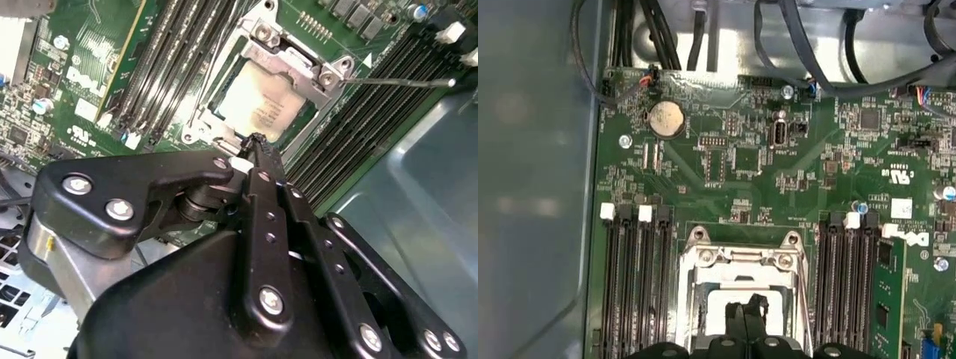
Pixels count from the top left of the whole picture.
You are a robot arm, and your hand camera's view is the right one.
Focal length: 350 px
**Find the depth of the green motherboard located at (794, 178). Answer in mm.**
210 mm

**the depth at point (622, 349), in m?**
0.203 m

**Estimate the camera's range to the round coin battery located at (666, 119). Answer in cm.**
20.1 cm

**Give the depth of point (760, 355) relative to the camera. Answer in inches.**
4.1 in

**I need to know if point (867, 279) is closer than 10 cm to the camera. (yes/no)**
No

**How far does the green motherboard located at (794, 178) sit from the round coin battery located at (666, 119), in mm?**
84 mm

